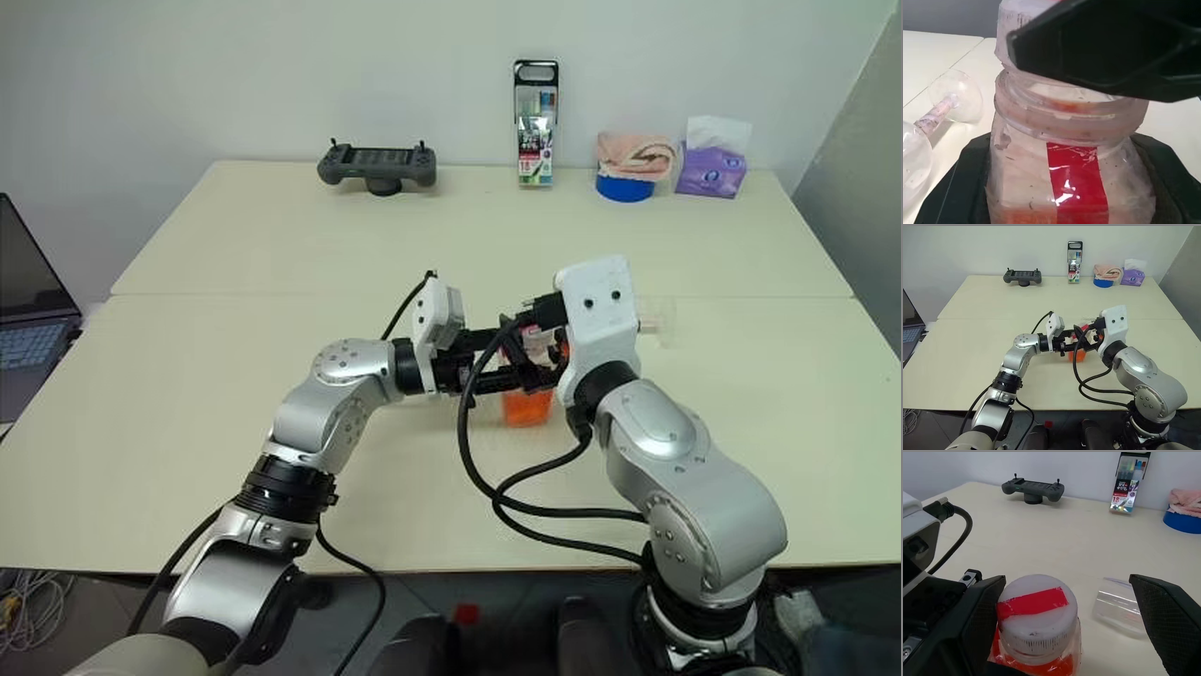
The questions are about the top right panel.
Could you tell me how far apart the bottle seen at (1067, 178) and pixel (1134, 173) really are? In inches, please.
roughly 0.7 inches
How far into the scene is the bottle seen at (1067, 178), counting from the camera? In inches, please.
It's roughly 2.5 inches from the lens.
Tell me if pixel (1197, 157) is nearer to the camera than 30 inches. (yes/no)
yes
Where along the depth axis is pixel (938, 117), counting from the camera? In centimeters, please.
28.9 centimeters or so.
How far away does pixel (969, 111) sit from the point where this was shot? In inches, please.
Maybe 13.2 inches.
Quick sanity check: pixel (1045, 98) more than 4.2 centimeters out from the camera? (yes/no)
yes
